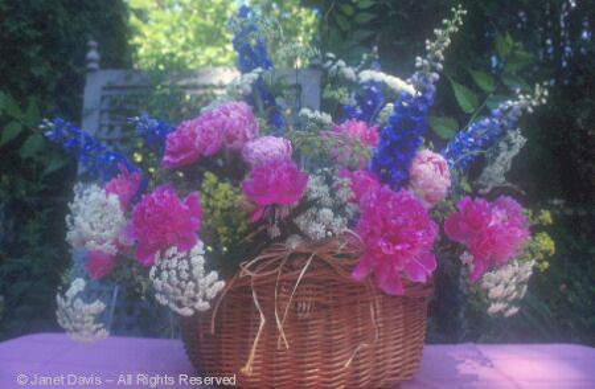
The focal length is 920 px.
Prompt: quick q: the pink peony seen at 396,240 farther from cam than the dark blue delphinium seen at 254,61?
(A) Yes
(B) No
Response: B

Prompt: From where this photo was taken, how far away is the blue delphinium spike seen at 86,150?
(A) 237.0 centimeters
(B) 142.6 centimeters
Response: B

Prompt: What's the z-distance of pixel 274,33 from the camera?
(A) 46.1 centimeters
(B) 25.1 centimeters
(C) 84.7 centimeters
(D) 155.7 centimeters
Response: D

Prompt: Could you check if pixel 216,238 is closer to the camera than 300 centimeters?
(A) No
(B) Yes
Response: B

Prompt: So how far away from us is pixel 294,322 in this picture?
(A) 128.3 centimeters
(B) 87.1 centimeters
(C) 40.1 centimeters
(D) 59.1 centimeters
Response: A

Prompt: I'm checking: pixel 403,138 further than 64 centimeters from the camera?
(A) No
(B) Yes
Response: B

